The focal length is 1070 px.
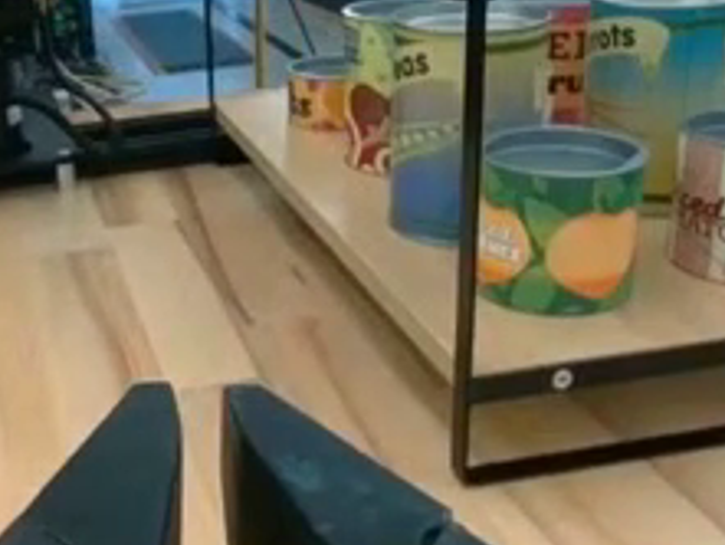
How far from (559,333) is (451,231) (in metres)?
0.093

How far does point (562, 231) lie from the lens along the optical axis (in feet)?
1.395

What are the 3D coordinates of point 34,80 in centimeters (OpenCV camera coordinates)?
(-24.8, -14.6, 77.4)

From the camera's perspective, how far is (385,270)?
0.483 meters

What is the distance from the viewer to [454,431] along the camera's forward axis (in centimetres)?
40.9

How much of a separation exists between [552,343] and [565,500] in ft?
0.186

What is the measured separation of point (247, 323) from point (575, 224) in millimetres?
176

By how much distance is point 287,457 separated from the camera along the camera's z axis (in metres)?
0.088

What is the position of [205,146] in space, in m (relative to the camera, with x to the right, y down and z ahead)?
(-0.113, -0.090, 0.752)

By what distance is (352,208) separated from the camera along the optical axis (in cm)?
55.0

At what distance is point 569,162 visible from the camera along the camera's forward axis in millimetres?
455

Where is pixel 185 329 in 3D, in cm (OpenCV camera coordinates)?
(-8.8, 2.8, 52.0)

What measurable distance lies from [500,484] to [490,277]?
0.083m

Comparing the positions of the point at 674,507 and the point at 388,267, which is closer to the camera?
the point at 674,507

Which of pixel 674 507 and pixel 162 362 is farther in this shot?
pixel 162 362

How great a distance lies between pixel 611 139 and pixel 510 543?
0.170m

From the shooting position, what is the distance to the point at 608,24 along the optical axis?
518mm

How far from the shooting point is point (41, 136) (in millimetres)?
733

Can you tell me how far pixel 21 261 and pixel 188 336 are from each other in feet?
0.466

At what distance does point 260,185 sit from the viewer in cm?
70.6
